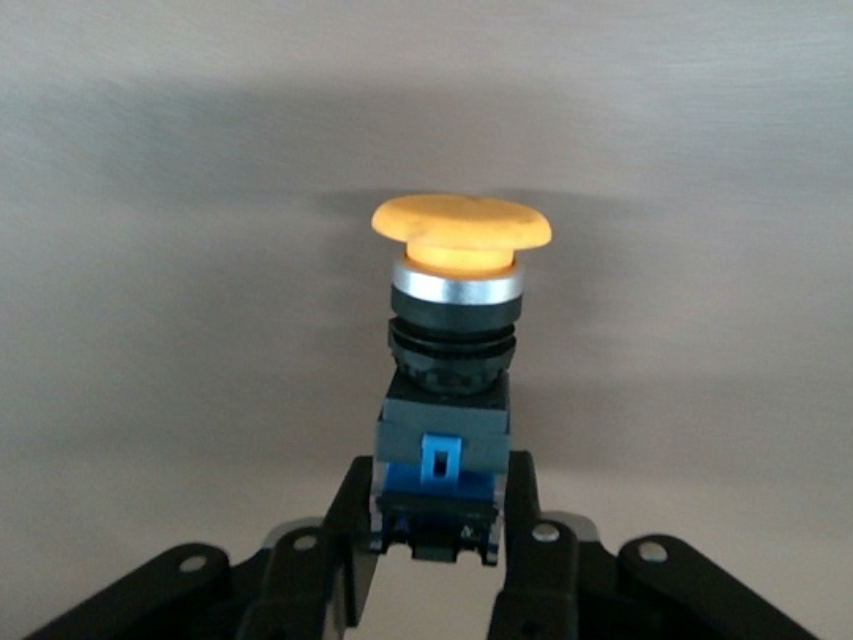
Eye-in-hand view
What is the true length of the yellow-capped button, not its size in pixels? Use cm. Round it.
4 centimetres
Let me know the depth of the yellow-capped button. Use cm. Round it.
13 centimetres
